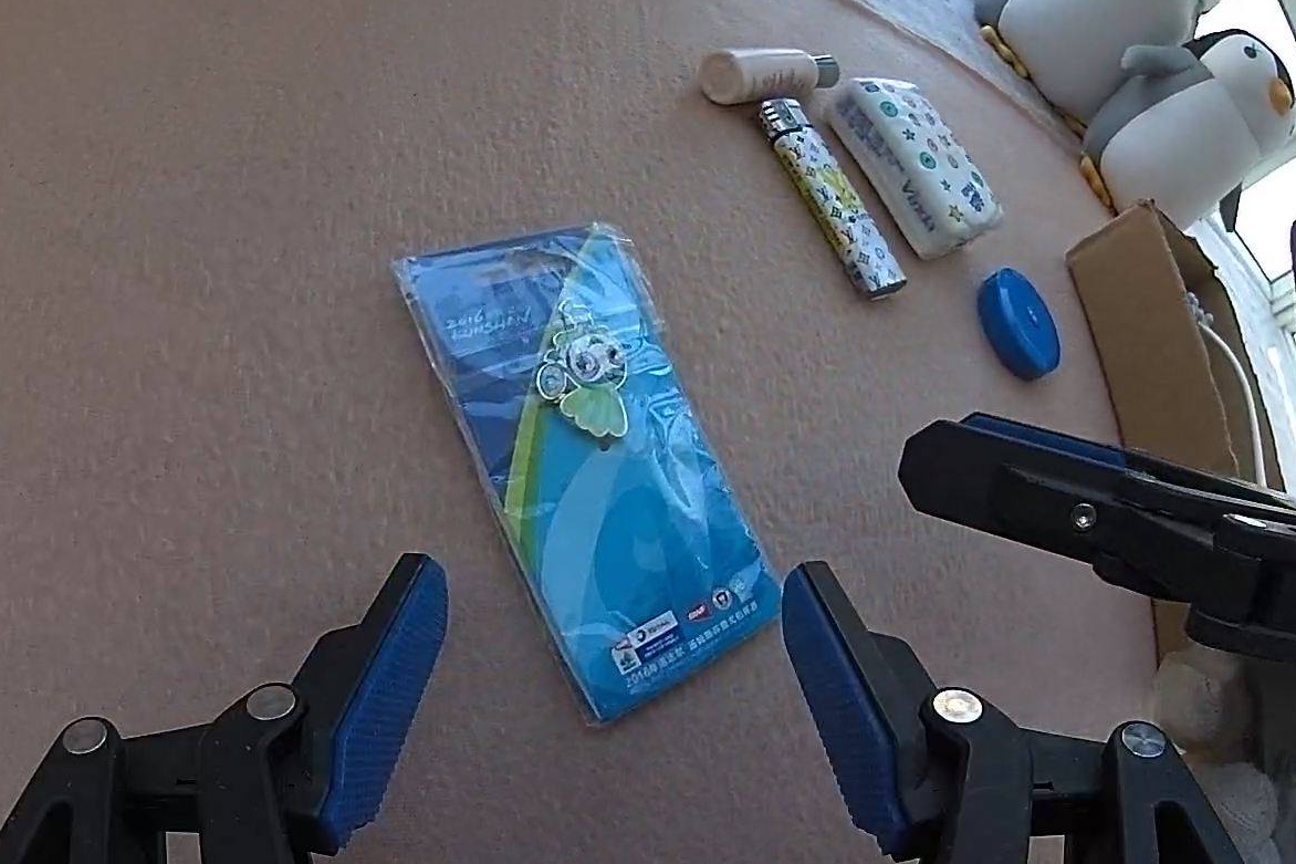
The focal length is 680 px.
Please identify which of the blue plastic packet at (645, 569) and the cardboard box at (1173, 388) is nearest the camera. The closer one is the blue plastic packet.
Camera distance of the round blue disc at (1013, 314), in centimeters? Approximately 24.5 cm.
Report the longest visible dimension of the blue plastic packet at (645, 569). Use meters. 0.109 m or so.
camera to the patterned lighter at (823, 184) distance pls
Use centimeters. About 22.1 cm from the camera.
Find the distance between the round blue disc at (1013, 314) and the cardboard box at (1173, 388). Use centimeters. It comes to 11.9 cm.
